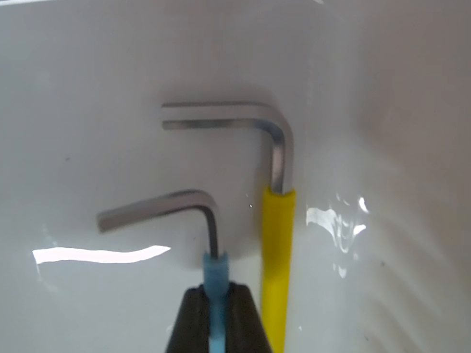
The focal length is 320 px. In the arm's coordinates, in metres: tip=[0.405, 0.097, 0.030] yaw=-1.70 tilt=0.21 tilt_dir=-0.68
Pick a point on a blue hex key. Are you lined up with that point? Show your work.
Blue hex key: at (216, 266)
Going straight down, the gripper lands at: (212, 314)
Error right in the picture ≈ 0.001 m
Error up in the picture ≈ 0.017 m
Picture right, in the arm's axes = (cos(yaw), sin(yaw)) = (cos(-1.70), sin(-1.70)) = (-0.129, -0.992)
Picture up, in the arm's axes = (-sin(yaw), cos(yaw)) = (0.992, -0.129)
Move = error right × picture right + error up × picture up = 0.001 × (-0.129, -0.992) + 0.017 × (0.992, -0.129) = (0.017, -0.003) m
New position = tip + move = (0.405, 0.097) + (0.017, -0.003) = (0.422, 0.094) m
Distance to move = √(0.017² + (-0.003)²) = 0.017 m
Lined up (within 0.02 m)? 0.017 < 0.02, so yes
